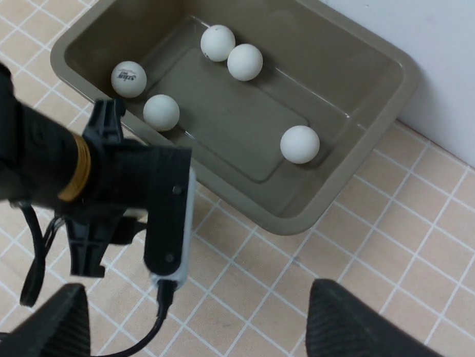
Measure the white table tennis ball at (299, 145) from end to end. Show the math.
Real span ≈ 4.0 cm
Edges: (299, 125), (299, 164)
Span in the image = 164 − 125 = 39 px
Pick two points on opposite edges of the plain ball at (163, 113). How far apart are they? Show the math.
Real span ≈ 4.0 cm
Edges: (147, 101), (176, 123)
Span in the image = √((176 − 147)² + (123 − 101)²) = 36 px
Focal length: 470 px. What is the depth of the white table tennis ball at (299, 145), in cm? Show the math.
Distance from the camera = focal length × real span / span in the image = 470 × 4.0 / 39 = 48.2 cm
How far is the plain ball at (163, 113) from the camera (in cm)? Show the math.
Distance from the camera = focal length × real span / span in the image = 470 × 4.0 / 36 = 52.2 cm
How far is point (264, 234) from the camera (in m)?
0.487
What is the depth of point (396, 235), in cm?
48.6
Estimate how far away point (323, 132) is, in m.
0.530
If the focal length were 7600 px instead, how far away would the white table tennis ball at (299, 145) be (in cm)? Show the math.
Distance from the camera = focal length × real span / span in the image = 7600 × 4.0 / 39 = 779.5 cm
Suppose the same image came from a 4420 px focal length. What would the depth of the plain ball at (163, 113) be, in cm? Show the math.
Distance from the camera = focal length × real span / span in the image = 4420 × 4.0 / 36 = 491.1 cm
